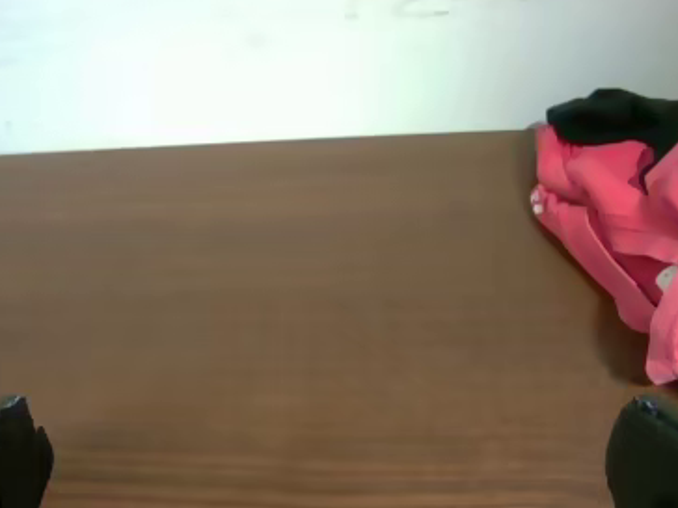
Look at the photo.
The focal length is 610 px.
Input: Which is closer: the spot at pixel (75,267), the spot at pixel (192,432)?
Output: From the camera's viewpoint, the closer of the spot at pixel (75,267) and the spot at pixel (192,432) is the spot at pixel (192,432).
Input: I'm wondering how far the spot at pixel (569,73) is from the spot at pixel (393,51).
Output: distance from the spot at pixel (393,51) to the spot at pixel (569,73) is roughly 16.7cm
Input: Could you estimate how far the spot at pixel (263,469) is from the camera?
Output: The spot at pixel (263,469) is at a depth of 28.7cm.
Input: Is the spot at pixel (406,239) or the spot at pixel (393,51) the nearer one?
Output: From the camera's viewpoint, the closer of the spot at pixel (406,239) and the spot at pixel (393,51) is the spot at pixel (406,239).
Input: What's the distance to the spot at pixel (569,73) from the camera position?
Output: In this image, the depth of the spot at pixel (569,73) is roughly 57.8cm.
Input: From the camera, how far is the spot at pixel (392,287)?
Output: Along the camera's viewing axis, the spot at pixel (392,287) is 40.3cm out.
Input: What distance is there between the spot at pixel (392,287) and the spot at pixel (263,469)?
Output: The spot at pixel (392,287) and the spot at pixel (263,469) sit about 15.8cm from each other.
